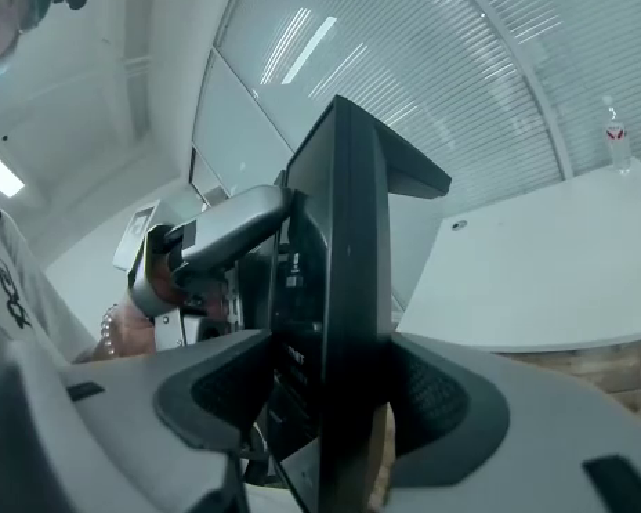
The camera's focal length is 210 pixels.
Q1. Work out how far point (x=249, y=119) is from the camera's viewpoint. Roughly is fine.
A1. 114 cm.

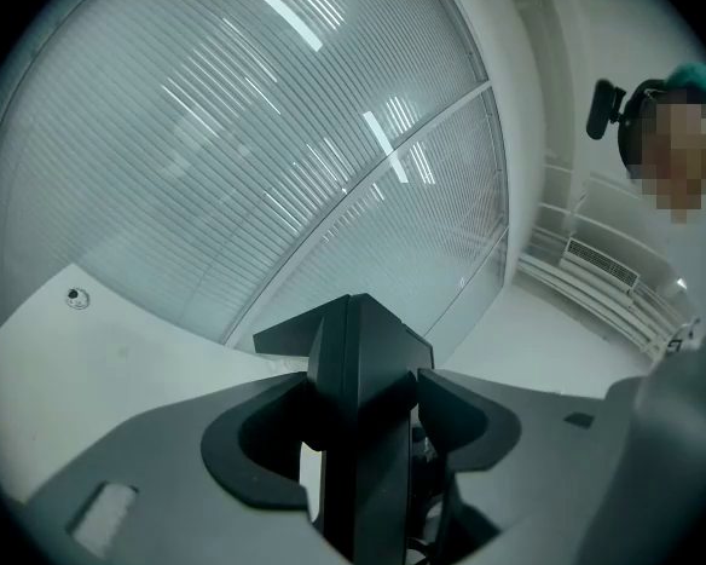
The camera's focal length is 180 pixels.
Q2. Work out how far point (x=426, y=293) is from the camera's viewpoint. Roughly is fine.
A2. 99 cm.

